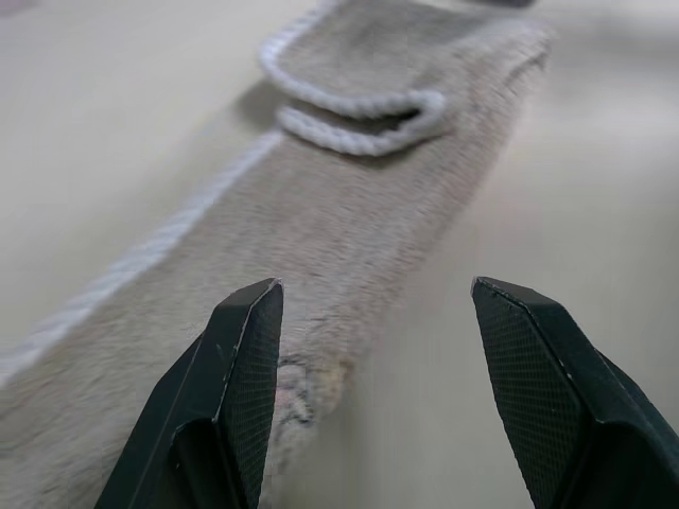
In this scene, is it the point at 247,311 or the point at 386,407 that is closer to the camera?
the point at 247,311

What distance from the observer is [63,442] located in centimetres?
12.1

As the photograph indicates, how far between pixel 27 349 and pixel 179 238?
0.219ft

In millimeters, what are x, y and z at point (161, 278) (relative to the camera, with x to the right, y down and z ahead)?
(-69, 9, 163)

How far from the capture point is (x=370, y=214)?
177 millimetres

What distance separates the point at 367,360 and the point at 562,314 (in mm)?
70

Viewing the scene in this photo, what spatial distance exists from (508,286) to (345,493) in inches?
2.74

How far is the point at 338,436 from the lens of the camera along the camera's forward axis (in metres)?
0.12

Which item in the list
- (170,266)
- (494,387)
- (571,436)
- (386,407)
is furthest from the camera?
(170,266)

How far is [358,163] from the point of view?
198mm

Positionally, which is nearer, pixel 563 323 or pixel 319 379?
pixel 563 323

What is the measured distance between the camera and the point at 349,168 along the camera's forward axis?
19.7 centimetres

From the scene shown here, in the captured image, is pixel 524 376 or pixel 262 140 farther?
pixel 262 140

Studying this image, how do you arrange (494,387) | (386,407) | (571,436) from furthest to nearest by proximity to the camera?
(386,407) > (494,387) > (571,436)

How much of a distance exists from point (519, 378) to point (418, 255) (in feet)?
0.28

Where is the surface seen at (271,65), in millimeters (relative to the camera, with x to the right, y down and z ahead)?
(-38, -107, 232)

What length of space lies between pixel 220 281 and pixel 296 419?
0.207 feet

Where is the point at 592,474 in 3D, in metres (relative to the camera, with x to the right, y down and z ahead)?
(0.037, 0.032, 0.061)

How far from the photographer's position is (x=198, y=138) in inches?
9.01

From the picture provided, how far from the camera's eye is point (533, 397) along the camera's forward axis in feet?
0.24

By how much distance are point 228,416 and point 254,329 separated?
0.02m

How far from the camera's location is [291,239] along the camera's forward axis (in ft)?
0.56

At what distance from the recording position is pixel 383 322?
141mm
